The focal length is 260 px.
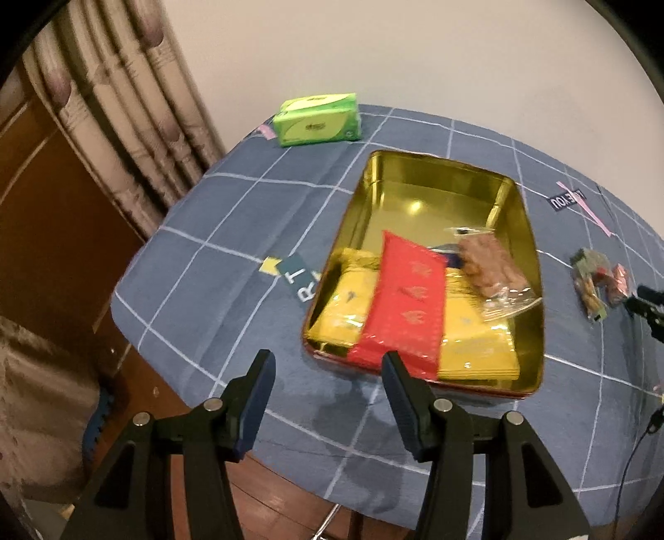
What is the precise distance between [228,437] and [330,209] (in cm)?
26.3

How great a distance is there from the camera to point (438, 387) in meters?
0.146

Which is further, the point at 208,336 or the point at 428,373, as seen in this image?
the point at 208,336

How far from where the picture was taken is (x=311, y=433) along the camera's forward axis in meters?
0.175

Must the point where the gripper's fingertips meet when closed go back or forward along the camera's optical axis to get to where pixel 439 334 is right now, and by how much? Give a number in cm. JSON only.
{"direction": "forward", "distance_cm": 2.7}

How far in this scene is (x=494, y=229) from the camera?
0.245m

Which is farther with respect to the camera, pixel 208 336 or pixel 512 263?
pixel 208 336

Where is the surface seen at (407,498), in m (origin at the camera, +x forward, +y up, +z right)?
(0.136, -0.160, 0.060)

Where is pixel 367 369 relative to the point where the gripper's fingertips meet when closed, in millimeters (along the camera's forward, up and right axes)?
(25, -18, 25)

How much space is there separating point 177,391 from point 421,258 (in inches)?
10.06

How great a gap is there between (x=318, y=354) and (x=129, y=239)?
928mm

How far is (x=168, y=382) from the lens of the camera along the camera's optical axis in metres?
0.213

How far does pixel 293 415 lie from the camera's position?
0.183m

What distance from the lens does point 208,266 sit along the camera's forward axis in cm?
27.5

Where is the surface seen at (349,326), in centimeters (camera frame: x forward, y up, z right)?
(18.2, -2.9, 1.5)

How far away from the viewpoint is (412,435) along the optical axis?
67 mm

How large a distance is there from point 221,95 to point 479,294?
32.46 inches

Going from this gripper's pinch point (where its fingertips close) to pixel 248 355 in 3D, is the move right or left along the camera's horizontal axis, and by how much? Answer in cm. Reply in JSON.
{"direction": "left", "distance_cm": 7.0}

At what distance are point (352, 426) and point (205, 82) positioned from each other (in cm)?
90.0

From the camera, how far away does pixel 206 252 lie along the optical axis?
0.288 m

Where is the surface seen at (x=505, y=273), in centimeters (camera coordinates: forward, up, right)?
(16.6, 1.0, 14.0)

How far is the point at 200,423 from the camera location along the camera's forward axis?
0.207ft

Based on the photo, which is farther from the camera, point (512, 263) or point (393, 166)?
point (393, 166)

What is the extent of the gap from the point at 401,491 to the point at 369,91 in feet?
2.082

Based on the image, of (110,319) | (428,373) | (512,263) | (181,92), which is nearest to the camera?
(428,373)

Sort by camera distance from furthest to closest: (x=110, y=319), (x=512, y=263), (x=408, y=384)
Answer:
(x=110, y=319), (x=512, y=263), (x=408, y=384)

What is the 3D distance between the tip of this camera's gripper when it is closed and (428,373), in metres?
0.071
